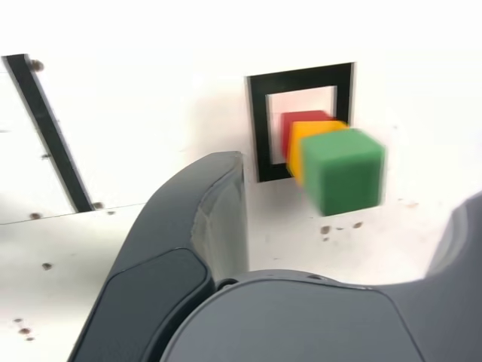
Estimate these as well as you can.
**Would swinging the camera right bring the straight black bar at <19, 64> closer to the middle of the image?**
no

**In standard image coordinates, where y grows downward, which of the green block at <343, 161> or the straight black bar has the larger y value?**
the green block

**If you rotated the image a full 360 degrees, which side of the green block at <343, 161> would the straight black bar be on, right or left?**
left

